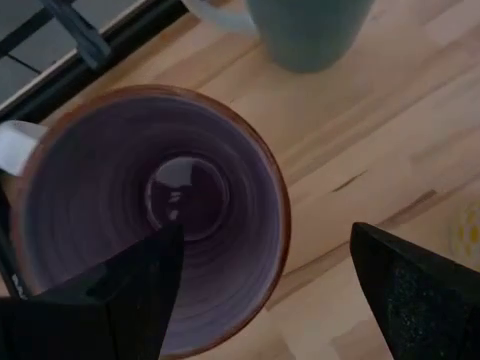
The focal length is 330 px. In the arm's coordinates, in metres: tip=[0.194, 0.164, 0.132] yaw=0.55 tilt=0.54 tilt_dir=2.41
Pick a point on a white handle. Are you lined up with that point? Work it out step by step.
White handle: at (12, 146)
Where the gripper would land: (289, 239)
Gap right in the picture ≈ -0.211 m
Gap up in the picture ≈ 0.072 m
Picture right, in the arm's axes = (cos(yaw), sin(yaw)) = (cos(0.55), sin(0.55)) = (0.853, 0.523)
Picture up, in the arm's axes = (-sin(yaw), cos(yaw)) = (-0.523, 0.853)
Move = gap right · picture right + gap up · picture up = -0.211 · (0.853, 0.523) + 0.072 · (-0.523, 0.853) = (-0.218, -0.049) m
Target = tip + move = (0.194, 0.164) + (-0.218, -0.049) = (-0.024, 0.115) m
Length of the move = √((-0.218)² + (-0.049)²) = 0.223 m
Lined up (within 0.02 m)? 0.223 ≥ 0.02, so no
